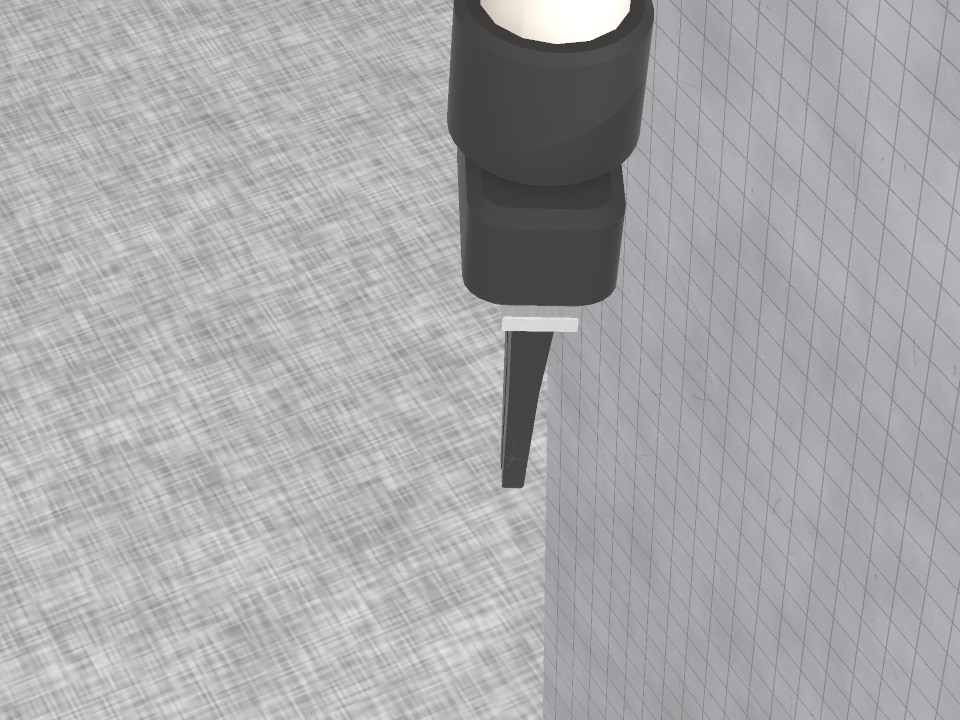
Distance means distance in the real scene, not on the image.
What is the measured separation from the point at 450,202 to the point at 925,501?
5.297 ft

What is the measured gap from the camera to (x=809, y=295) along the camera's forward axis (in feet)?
3.653

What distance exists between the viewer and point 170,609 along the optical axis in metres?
2.289

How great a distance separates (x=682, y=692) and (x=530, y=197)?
64.0 cm

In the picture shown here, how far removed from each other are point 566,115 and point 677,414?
20.04 inches

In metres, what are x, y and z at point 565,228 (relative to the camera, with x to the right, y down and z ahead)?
(0.026, -0.039, 0.802)

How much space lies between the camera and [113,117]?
2.767 metres

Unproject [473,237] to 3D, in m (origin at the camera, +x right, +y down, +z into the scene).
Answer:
(-0.002, -0.037, 0.810)

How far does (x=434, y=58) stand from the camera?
9.297ft

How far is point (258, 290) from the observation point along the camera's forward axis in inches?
101.44

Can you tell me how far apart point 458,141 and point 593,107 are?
4.8cm

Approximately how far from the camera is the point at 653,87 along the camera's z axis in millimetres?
1185

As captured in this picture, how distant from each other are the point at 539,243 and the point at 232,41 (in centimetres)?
209.3

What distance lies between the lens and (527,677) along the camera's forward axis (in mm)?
2233

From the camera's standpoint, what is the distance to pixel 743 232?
115.1 centimetres

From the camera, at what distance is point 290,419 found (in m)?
2.452

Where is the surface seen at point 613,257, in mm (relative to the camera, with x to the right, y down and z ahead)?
(41, -31, 816)

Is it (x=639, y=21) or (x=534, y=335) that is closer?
(x=639, y=21)

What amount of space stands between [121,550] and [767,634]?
1.158 m

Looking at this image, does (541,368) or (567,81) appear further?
(541,368)
